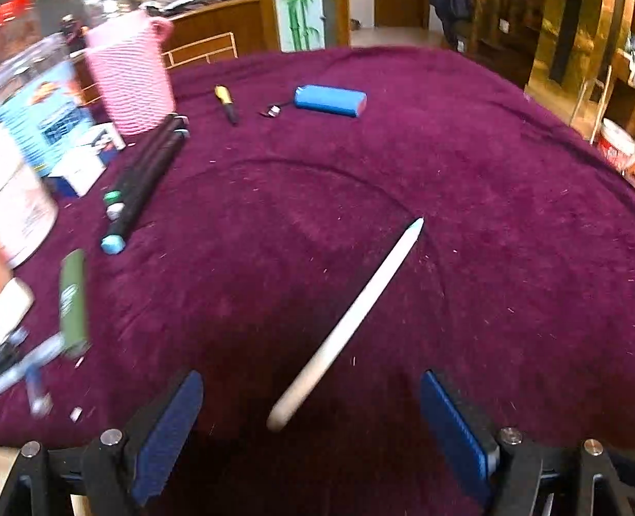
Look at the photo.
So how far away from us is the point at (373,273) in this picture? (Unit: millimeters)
171 mm
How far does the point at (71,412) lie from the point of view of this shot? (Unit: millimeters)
119 mm
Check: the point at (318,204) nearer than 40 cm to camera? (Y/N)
Y
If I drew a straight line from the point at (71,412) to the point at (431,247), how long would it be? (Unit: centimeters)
23.1 cm
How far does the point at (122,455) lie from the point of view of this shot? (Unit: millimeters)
58 mm
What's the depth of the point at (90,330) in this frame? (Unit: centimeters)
15.2 cm
